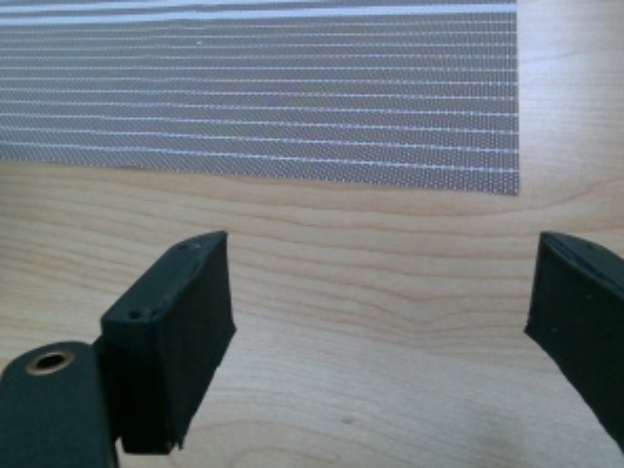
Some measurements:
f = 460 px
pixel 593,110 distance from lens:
19.8 cm.
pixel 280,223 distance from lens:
19.1 cm.
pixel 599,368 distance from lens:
7.5 cm.
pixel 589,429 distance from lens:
12.0 cm.
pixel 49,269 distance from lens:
20.0 cm.
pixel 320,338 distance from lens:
15.5 cm.
